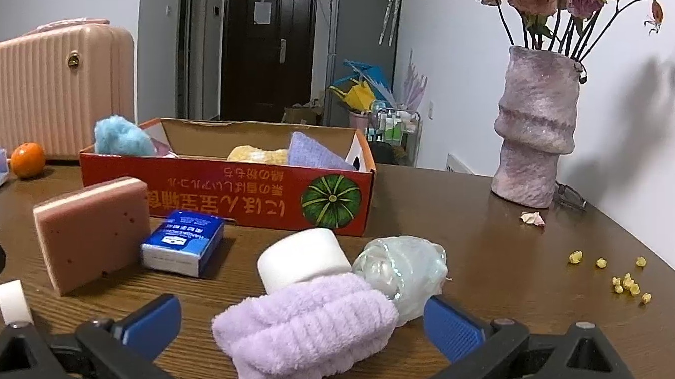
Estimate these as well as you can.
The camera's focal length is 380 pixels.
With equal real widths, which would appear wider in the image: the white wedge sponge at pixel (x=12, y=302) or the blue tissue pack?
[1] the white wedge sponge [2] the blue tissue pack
[1]
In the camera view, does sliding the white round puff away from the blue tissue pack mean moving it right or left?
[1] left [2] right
[2]
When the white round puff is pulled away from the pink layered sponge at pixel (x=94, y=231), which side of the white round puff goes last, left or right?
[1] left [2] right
[1]
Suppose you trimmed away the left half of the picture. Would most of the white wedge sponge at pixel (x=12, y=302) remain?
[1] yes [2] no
[2]
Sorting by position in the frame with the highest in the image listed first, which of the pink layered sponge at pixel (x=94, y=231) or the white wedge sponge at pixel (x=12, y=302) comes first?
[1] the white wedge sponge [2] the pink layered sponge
[2]
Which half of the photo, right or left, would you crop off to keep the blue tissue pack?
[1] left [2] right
[2]
